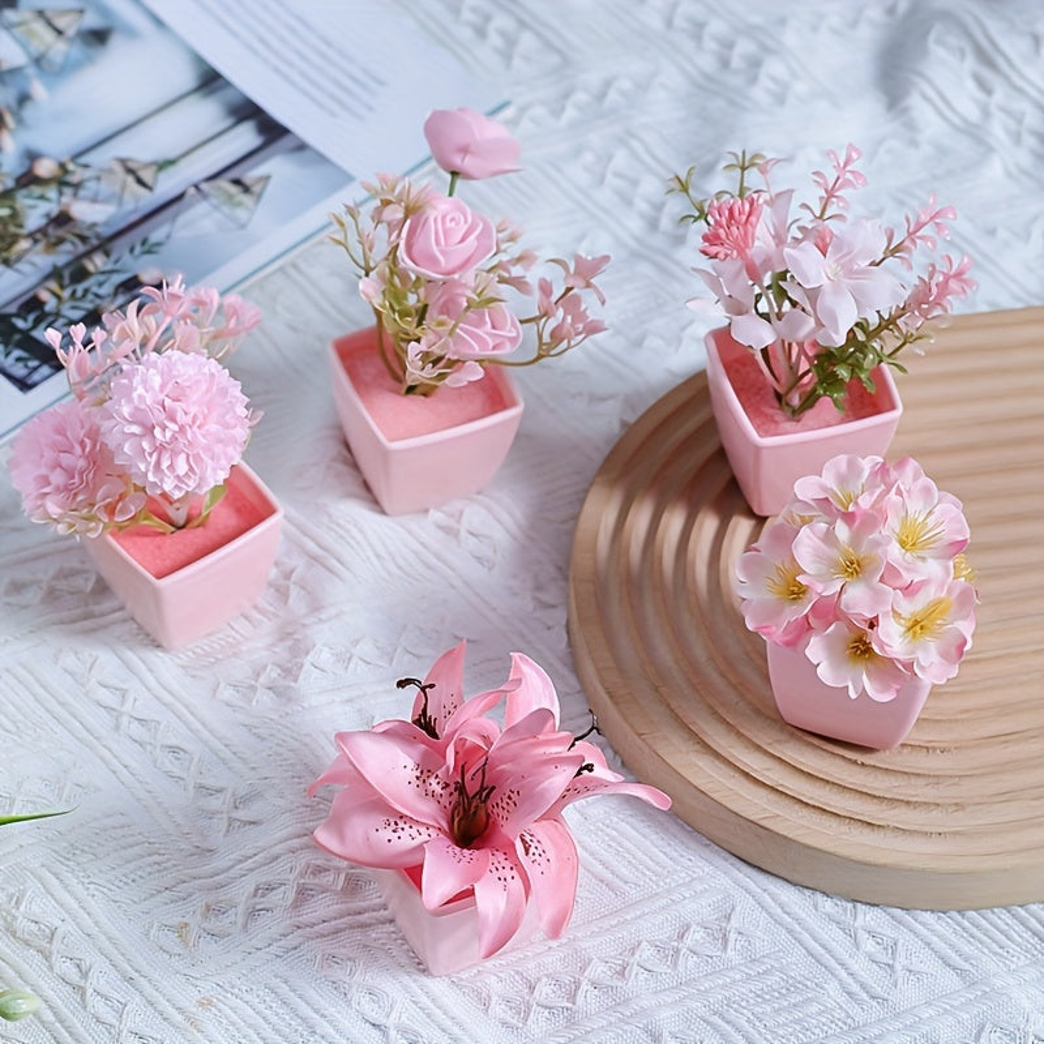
Query: I'm curious how wide the pink chrysanthemum ball flower at (x=176, y=423) is.
1. 5 centimetres 2. 2 centimetres
Result: 1. 5 centimetres
Query: What is the length of the square pink flower pot at (x=201, y=576) at its widest or tallest, whichever is longer?
1. 9 centimetres 2. 6 centimetres
Result: 2. 6 centimetres
Query: distance from the pink chrysanthemum ball flower at (x=176, y=423) to the artificial flower arrangement at (x=448, y=324)?
1. 5 centimetres 2. 11 centimetres
Result: 2. 11 centimetres
